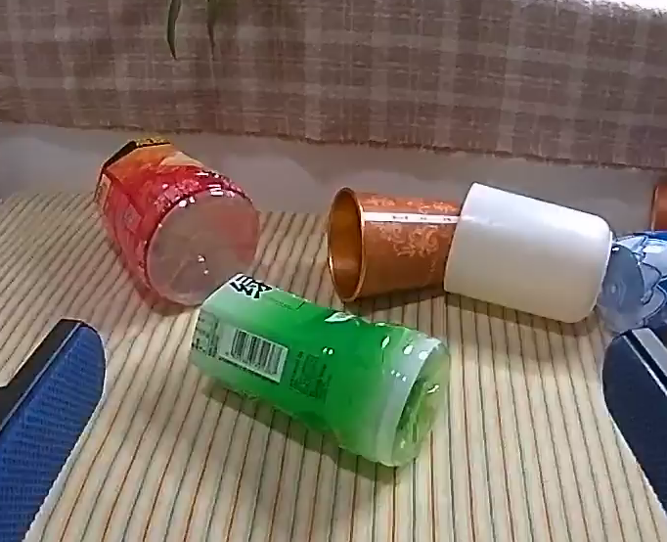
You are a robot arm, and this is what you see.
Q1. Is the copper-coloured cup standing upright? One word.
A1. No

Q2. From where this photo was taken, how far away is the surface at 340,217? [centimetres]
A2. It's roughly 39.9 cm from the lens.

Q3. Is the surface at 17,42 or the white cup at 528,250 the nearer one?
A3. The white cup at 528,250 is closest.

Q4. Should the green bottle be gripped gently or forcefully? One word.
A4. Gently

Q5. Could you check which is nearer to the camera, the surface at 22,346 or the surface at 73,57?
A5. The surface at 22,346 sits closer.

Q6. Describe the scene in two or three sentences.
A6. Several containers lie on their sides on a striped surface, including a red one, a green one with a barcode, a copper-coloured cup and a white cylinder. Part of a clear and blue plastic item shows at the right edge. Plaid fabric hangs in the background, and two blue gripper fingers reach in from the sides.

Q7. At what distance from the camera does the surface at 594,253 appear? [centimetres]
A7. It's about 34.0 cm away.

